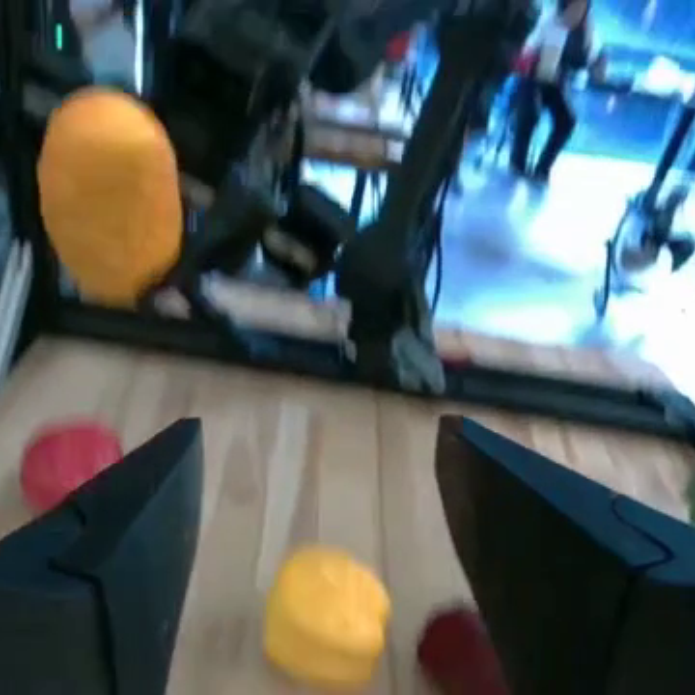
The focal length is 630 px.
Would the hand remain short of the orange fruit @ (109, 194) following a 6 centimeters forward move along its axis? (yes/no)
yes
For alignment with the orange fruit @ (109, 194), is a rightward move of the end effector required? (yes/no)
no
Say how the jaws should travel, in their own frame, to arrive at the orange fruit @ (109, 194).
left: 6.8 centimeters; up: 2.7 centimeters; forward: 12.4 centimeters
